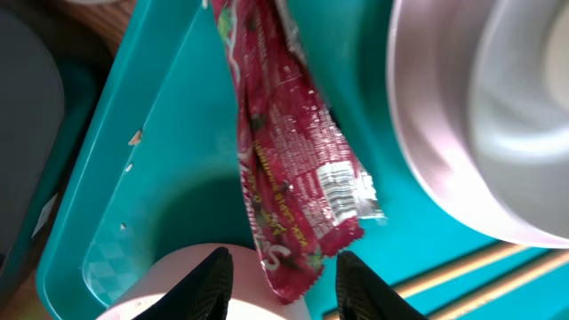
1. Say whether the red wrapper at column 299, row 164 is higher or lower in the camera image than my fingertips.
Higher
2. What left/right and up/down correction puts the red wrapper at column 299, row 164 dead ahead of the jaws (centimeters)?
0.7 cm to the right and 1.8 cm up
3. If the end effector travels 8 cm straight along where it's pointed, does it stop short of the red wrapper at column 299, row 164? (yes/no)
No
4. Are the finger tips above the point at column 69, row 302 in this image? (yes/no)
Yes
